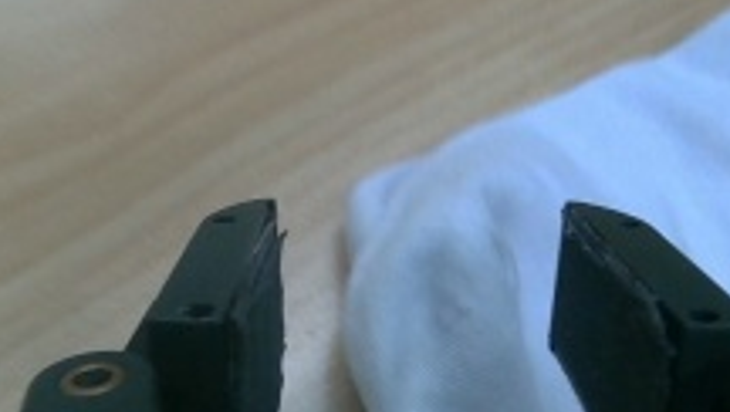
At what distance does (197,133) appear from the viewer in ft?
0.548

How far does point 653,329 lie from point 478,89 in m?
0.117

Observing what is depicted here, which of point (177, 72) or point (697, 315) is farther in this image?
point (177, 72)

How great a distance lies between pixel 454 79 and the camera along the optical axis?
0.617 feet

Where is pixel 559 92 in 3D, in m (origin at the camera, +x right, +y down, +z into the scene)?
(0.049, -0.028, 0.190)

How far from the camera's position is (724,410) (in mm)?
74

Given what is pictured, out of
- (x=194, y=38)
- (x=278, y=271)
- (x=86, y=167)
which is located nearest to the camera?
(x=278, y=271)

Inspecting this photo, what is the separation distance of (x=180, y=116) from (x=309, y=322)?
5.8 centimetres

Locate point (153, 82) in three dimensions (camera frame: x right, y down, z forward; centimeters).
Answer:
(-4.9, -2.8, 17.3)

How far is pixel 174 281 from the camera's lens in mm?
85

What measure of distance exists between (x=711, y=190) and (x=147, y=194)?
129mm

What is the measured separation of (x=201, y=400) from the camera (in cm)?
7.7

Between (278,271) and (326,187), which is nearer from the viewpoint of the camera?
(278,271)

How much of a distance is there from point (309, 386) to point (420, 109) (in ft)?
0.249

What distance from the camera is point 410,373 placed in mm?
116

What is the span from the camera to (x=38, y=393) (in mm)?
72

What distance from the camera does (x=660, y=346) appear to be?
0.249ft

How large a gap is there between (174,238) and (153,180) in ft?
0.050

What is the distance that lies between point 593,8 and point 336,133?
8.9 cm

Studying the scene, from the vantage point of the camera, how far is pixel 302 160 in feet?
0.547

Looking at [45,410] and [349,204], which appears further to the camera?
[349,204]

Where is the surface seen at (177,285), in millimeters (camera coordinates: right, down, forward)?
(-22, 9, 85)

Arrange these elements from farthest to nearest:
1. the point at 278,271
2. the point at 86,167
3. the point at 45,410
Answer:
the point at 86,167 → the point at 278,271 → the point at 45,410
